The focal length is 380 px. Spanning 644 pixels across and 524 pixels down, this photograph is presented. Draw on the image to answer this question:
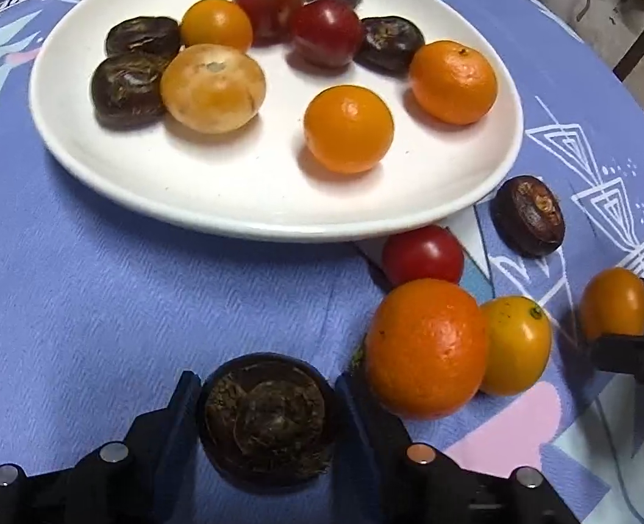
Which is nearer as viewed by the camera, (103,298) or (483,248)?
(103,298)

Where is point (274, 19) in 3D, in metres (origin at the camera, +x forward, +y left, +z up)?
(0.170, 0.020, 0.130)

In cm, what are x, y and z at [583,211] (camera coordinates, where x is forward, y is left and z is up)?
(19.4, -16.7, 3.4)

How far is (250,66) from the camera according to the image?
13.5 cm

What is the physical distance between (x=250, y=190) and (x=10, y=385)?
0.124m

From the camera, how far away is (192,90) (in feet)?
0.413

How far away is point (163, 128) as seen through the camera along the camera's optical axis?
149mm

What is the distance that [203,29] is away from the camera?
5.80 inches

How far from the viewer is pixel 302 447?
0.092 meters

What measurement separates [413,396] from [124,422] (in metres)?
0.094

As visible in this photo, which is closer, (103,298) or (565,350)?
(103,298)

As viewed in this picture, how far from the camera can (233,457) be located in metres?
0.092

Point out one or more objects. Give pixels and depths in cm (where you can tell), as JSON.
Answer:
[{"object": "dark brown fruit", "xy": [269, 426], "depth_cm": 9.0}, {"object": "yellow-orange fruit", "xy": [516, 345], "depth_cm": 11.1}, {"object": "red fruit", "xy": [422, 256], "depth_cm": 12.9}, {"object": "white plate", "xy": [247, 206]}]

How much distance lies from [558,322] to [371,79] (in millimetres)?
158

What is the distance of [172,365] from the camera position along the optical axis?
118 mm

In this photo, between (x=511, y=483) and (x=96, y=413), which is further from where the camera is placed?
(x=96, y=413)

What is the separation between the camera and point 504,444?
0.127 metres

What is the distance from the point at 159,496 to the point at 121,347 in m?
0.070
